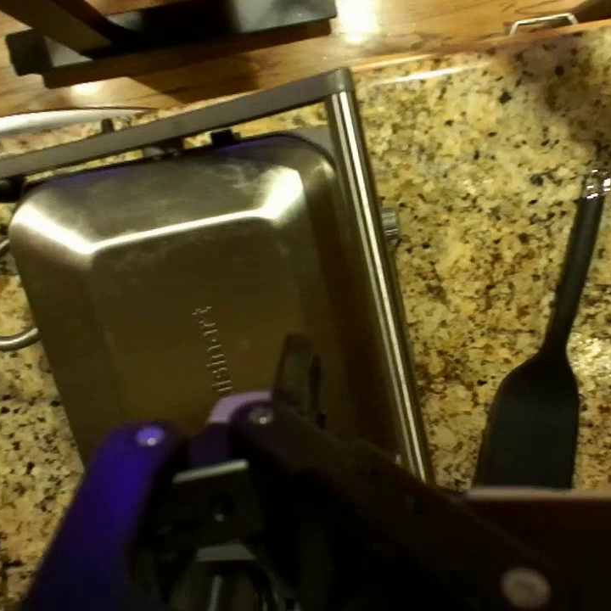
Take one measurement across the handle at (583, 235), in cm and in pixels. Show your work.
Actual size ≈ 17.7 cm
Endpoints: (554, 351), (600, 170)
Apparent size = √((600 - 554)² + (351 - 170)²) = 187 px
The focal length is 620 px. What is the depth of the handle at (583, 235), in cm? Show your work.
Depth = focal length × actual size / apparent size = 620 × 17.7 / 187 = 58.7 cm
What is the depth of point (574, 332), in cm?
61.5
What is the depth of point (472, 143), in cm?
56.8
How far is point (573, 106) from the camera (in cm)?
57.2
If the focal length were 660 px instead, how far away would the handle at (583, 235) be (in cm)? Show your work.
Depth = focal length × actual size / apparent size = 660 × 17.7 / 187 = 62.5 cm
